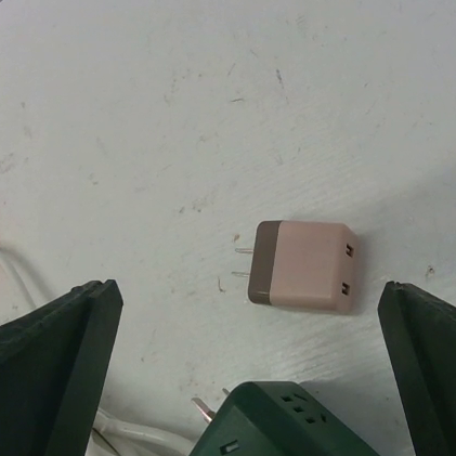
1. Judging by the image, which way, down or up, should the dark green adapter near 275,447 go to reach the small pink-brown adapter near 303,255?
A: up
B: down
A
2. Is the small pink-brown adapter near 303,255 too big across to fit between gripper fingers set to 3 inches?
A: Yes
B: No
B
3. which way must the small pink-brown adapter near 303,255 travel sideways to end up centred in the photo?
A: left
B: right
A
